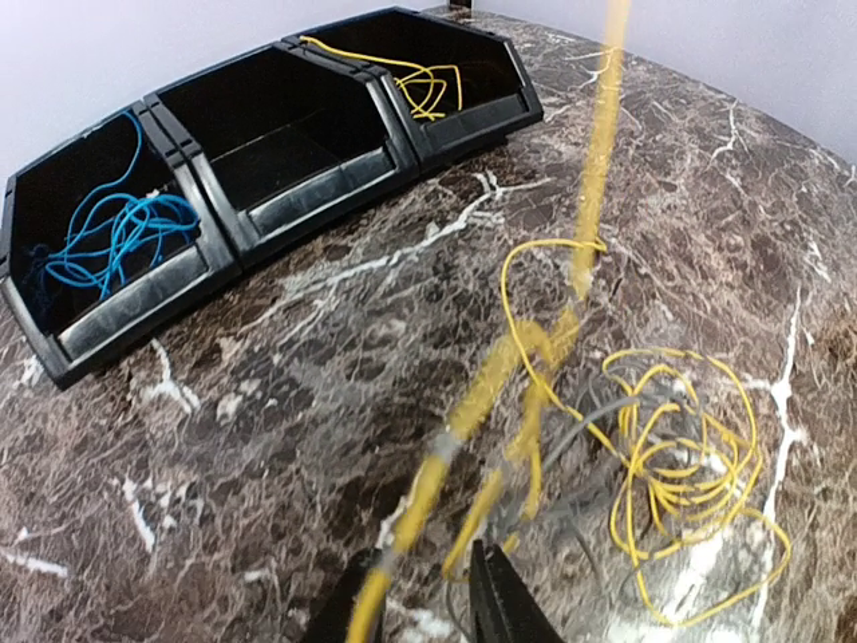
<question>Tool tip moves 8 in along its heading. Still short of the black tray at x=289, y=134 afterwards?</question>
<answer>Yes</answer>
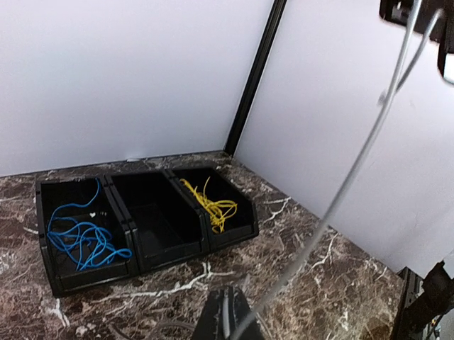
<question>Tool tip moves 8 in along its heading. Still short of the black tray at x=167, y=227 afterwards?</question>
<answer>Yes</answer>
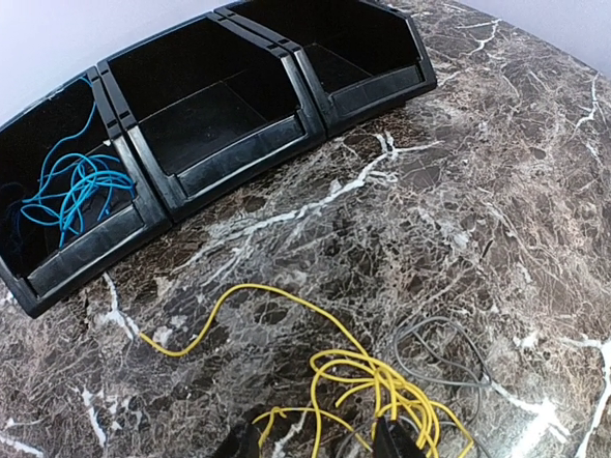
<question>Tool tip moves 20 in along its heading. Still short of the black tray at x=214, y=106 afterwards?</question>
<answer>No</answer>
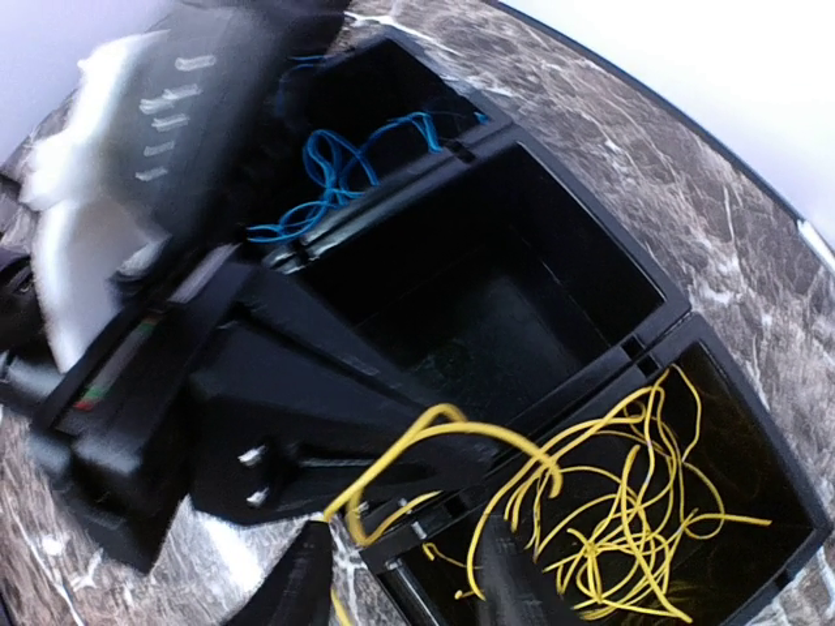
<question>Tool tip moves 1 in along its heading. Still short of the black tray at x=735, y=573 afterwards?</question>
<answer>No</answer>
